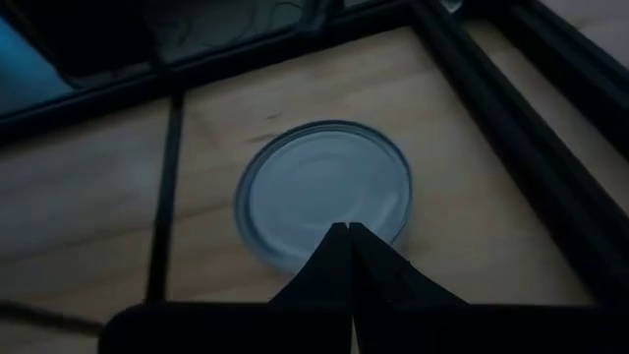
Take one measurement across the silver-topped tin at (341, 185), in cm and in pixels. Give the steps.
True size ≈ 8.0 cm
Opposite edges: (235, 218), (407, 165)
Size in the image = √((407 − 235)² + (218 − 165)²) = 180 px
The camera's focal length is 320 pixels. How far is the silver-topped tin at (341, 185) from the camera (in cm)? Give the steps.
Depth = focal length × true size ÷ size in the image = 320 × 8.0 ÷ 180 = 14.2 cm
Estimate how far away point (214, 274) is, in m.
0.172
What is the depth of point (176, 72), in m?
0.265
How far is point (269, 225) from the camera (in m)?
0.140
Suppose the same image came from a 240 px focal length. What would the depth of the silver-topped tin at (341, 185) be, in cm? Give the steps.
Depth = focal length × true size ÷ size in the image = 240 × 8.0 ÷ 180 = 10.7 cm
